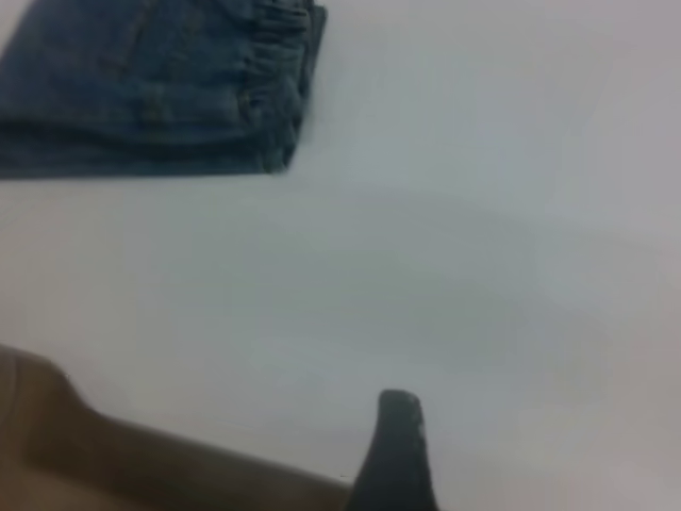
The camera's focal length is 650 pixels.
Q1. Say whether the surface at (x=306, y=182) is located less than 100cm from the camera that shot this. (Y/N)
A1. Y.

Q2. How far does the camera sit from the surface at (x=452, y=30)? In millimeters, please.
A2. 588mm.

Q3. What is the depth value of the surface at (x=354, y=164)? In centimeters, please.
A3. 51.7cm.

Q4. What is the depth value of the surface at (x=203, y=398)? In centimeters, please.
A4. 43.2cm.

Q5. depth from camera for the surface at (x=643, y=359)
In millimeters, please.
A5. 443mm.

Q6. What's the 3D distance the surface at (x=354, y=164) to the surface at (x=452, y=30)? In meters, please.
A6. 0.174m.

